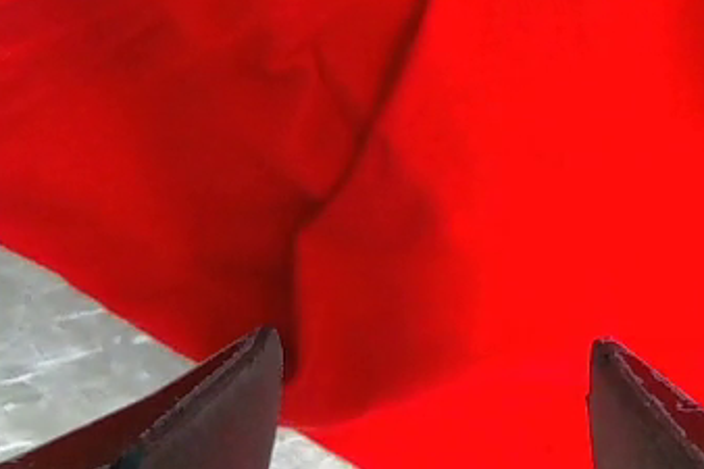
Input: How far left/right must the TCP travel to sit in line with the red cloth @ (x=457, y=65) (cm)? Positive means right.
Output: +0.3
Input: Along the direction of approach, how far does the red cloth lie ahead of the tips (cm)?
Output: 7.4
